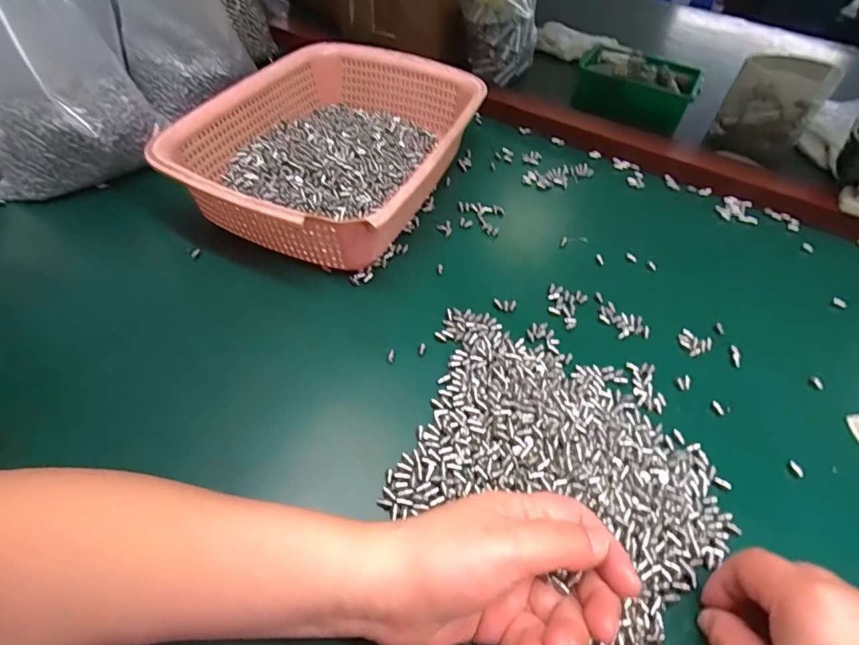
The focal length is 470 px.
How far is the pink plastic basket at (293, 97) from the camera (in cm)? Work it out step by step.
Edges: (145, 152), (458, 152)
True span ~ 30.4 cm
Span in the image = 458 - 145 = 313 px
Distance = focal length * true span / span in the image = 470 * 30.4 / 313 = 45.6 cm
